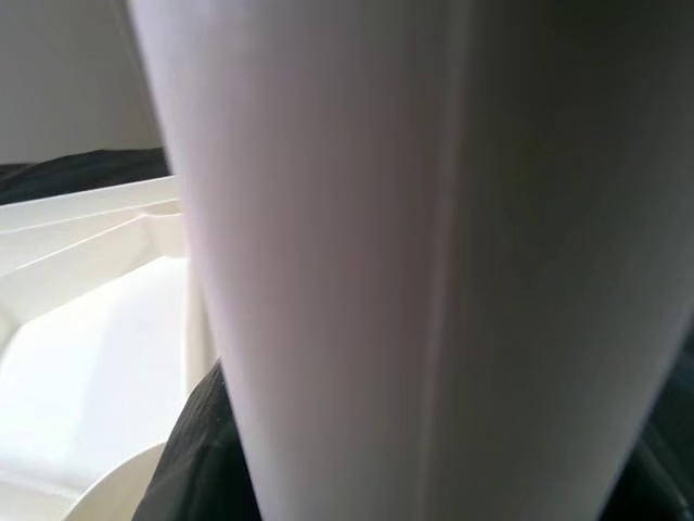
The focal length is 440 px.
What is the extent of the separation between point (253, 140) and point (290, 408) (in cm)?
3.6

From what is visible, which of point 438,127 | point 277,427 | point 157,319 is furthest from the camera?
point 157,319

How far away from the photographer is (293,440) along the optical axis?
0.06 metres

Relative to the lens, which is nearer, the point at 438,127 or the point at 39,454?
the point at 438,127

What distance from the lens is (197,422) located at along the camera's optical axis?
61 millimetres

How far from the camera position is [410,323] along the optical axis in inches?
1.94

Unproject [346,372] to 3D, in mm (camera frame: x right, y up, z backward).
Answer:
(0, -15, -54)

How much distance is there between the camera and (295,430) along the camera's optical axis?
0.06 metres

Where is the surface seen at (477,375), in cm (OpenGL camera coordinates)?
(1.5, -1.4, -5.1)

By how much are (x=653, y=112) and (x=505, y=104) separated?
0.049 ft

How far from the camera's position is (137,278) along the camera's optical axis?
0.29 metres

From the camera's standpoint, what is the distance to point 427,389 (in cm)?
5.2

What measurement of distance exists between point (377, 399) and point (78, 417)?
20.2 cm

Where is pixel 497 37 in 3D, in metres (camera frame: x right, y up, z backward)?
(0.013, 0.019, -0.038)

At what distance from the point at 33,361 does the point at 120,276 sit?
7.8 centimetres

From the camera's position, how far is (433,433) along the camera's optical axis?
0.06 metres

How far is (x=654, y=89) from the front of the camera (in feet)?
0.13

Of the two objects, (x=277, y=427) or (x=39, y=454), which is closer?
(x=277, y=427)

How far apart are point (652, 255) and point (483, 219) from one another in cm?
2.3

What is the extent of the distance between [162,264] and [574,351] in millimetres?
299

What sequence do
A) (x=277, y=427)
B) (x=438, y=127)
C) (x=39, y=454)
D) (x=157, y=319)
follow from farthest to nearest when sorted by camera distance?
(x=157, y=319) > (x=39, y=454) > (x=277, y=427) > (x=438, y=127)

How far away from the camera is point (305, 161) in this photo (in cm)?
4.8

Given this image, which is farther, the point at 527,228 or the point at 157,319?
the point at 157,319
